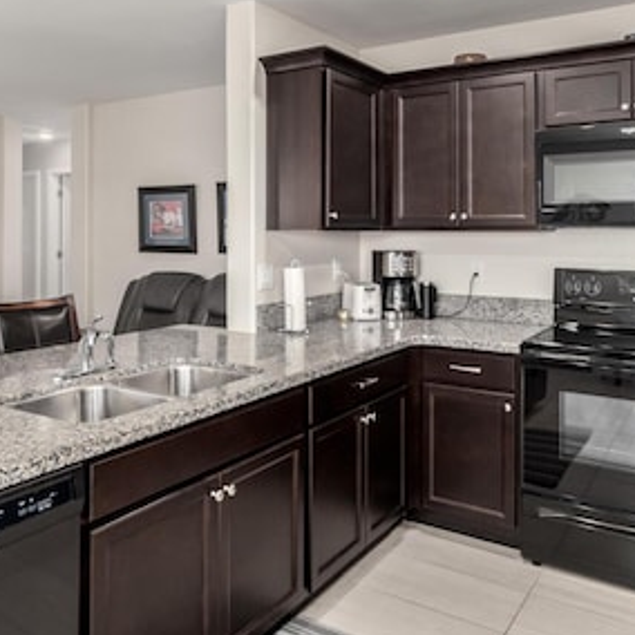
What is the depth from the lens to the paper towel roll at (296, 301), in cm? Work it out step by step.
Edge pixels: (294, 260), (294, 333)
Actual span across the view ≈ 34.4 cm
Span in the image = 333 - 260 = 73 px
Focal length ≈ 660 px
Depth = focal length · actual span / span in the image = 660 · 34.4 / 73 = 311.0 cm
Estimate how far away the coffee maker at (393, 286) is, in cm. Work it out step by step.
Edge pixels: (397, 249), (397, 314)
Actual span across the view ≈ 35.9 cm
Span in the image = 314 - 249 = 65 px
Depth = focal length · actual span / span in the image = 660 · 35.9 / 65 = 364.5 cm
